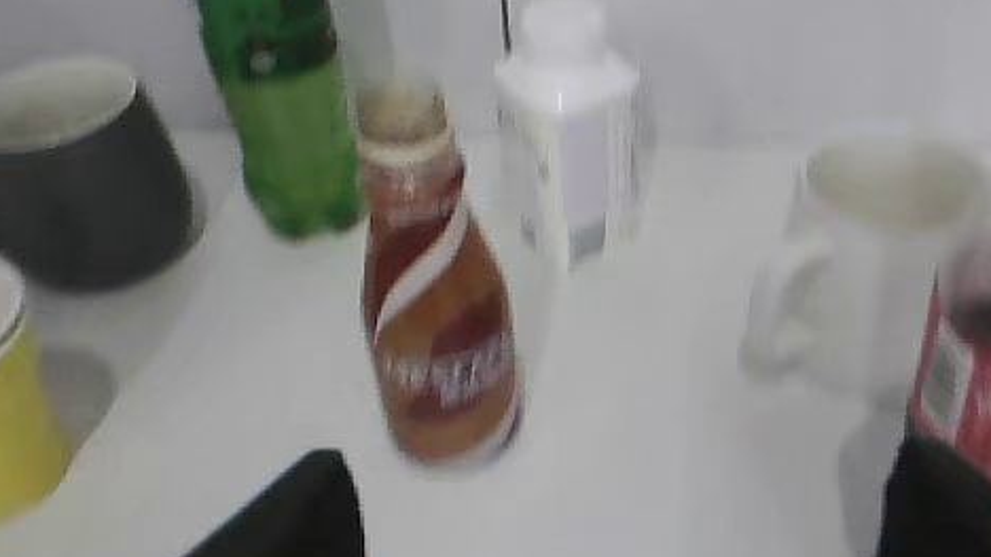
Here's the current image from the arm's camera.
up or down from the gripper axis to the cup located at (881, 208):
Down
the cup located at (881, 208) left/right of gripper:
Right
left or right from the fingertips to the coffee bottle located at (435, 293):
Left
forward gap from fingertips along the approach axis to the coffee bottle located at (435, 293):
204 millimeters
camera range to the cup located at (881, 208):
410 millimeters
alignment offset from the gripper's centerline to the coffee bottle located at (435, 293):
58 millimeters left, 59 millimeters down
